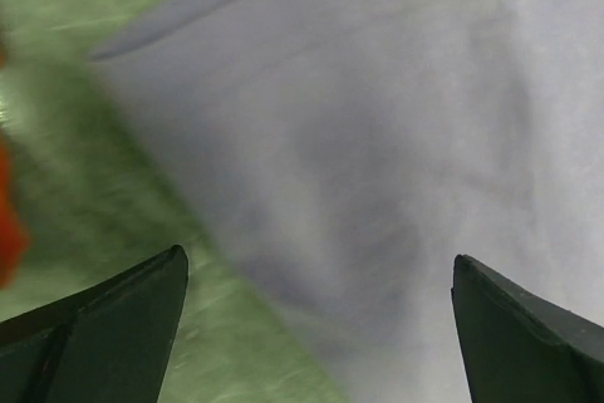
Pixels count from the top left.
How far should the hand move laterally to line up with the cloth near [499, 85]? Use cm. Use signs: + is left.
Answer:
-6.2
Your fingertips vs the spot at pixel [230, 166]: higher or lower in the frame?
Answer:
lower
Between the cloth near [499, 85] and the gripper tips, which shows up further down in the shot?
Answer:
the gripper tips
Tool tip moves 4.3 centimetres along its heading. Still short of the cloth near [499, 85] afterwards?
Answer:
yes
